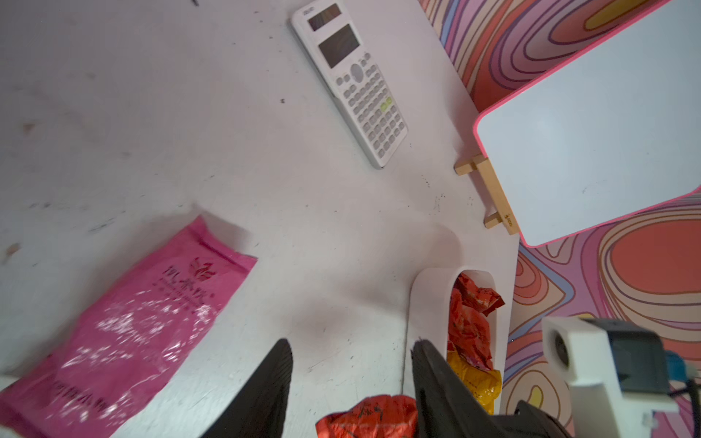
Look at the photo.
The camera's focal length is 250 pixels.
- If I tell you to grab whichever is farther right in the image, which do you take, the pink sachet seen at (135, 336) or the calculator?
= the calculator
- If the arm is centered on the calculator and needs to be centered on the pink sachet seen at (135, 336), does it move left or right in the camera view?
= left
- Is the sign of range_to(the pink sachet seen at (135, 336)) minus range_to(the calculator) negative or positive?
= negative
